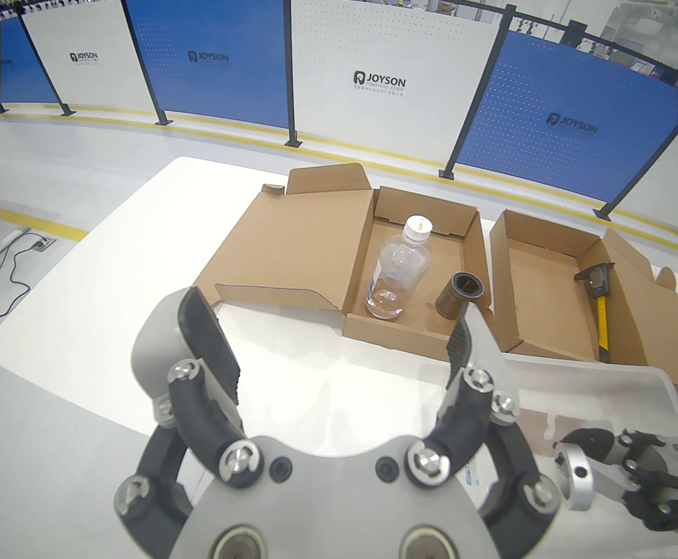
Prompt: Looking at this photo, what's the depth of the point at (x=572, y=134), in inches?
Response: 68.1in.

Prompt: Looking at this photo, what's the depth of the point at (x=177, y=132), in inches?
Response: 96.3in.

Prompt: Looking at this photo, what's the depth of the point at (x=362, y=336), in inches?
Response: 15.3in.

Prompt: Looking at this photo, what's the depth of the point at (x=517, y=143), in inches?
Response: 75.3in.

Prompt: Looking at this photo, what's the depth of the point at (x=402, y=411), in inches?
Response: 13.6in.

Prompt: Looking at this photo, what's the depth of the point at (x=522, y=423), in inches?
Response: 13.4in.

